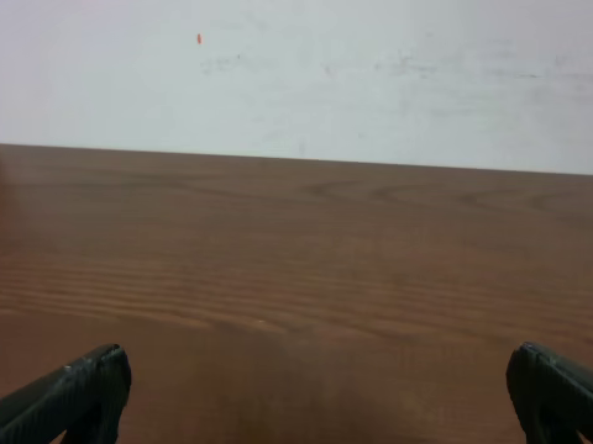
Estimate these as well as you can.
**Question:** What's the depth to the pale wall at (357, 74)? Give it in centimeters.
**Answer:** 53.4 centimeters

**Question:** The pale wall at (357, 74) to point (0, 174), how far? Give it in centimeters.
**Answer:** 50.1 centimeters

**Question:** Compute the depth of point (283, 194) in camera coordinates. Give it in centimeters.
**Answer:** 51.6 centimeters

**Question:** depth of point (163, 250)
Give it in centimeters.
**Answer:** 41.4 centimeters

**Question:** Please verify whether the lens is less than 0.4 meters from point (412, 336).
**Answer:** Yes

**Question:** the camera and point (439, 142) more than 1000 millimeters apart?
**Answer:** No

